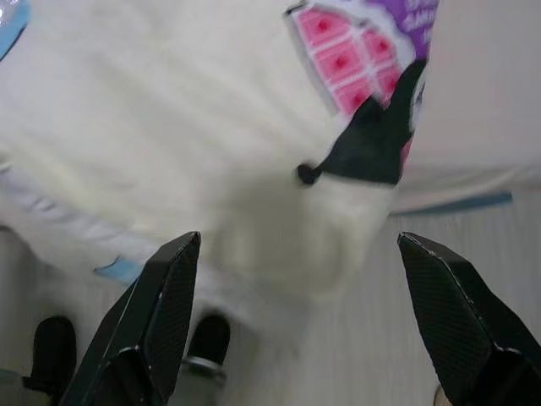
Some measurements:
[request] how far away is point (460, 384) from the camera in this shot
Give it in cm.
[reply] 7.6 cm.
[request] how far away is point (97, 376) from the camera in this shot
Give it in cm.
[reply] 6.1 cm.
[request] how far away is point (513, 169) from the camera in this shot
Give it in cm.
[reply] 37.1 cm.
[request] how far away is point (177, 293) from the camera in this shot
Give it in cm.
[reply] 8.7 cm.
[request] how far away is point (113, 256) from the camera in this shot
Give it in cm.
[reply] 29.6 cm.
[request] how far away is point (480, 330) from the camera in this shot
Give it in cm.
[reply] 7.0 cm.
